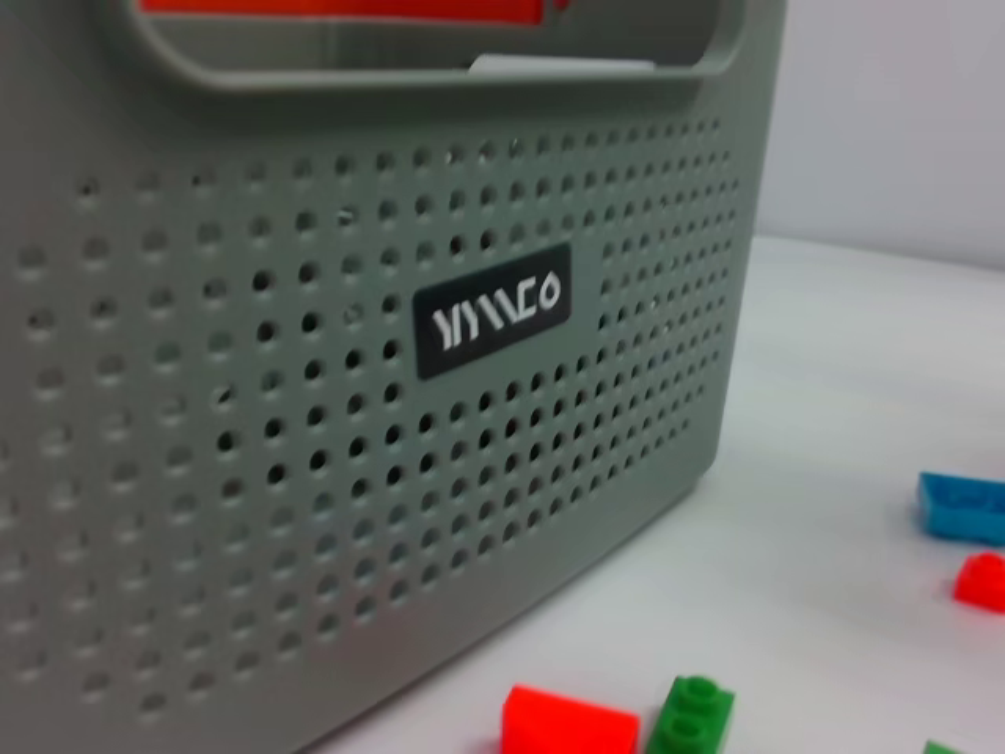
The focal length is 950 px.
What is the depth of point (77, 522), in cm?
16.9
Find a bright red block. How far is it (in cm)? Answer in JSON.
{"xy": [542, 723], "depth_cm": 22.6}
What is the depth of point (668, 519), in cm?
35.4
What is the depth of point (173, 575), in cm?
18.5
